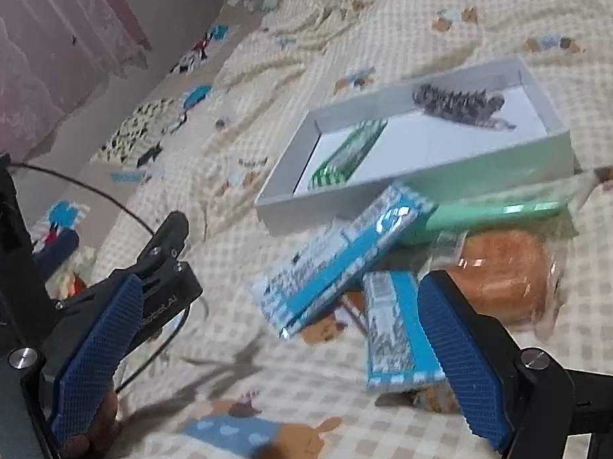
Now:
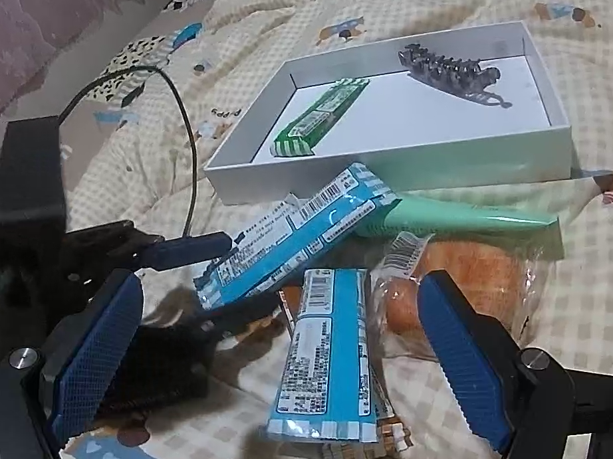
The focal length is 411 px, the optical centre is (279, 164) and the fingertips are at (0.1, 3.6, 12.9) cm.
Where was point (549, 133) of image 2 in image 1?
[552, 138]
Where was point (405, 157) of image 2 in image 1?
[434, 174]
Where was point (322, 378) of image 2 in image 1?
[404, 344]
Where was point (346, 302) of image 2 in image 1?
[405, 291]
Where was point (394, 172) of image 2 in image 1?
[427, 186]
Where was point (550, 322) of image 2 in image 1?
[576, 286]
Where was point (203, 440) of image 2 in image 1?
[312, 406]
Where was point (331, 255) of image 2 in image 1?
[381, 262]
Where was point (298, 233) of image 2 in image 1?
[353, 244]
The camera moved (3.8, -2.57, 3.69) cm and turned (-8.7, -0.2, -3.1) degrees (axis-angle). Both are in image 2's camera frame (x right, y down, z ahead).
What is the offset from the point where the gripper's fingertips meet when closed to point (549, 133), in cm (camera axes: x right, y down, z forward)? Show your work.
Match in image 1: (552, 138)
Lens distortion: too large to triangulate
Depth by eye ≈ 19.6 cm
Right of the camera ≈ 15.3 cm
Down from the camera ≈ -1.8 cm
From the fingertips = (right, down, depth) − fingertips = (15.3, -1.8, 19.6) − (0.1, 3.6, 12.9) = (15.2, -5.4, 6.7) cm
Between the fingers? no
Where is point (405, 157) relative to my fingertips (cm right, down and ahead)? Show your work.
Match in image 1: (434, 174)
Lens distortion: small
With the camera's turn undone = (434, 174) rotated by (8.7, 0.2, 3.1) degrees = (438, 120)
Parallax in y = 120 − 157 = -37 px
Pixels from centre = 120 − 164 = -44 px
Depth = (focal length × move down − pixels from centre × move ahead) ÷ parallax = (411 × (-2.57) − (-44) × 3.69) ÷ (-37) = (-1056.27 − (-162.36)) ÷ (-37) = -893.91 ÷ (-37) = 24.2 cm
Right of the camera ≈ 7.7 cm
Down from the camera ≈ -0.4 cm
From the fingertips = (right, down, depth) − fingertips = (7.7, -0.4, 24.2) − (0.1, 3.6, 12.9) = (7.6, -4.0, 11.3) cm
Between the fingers? no
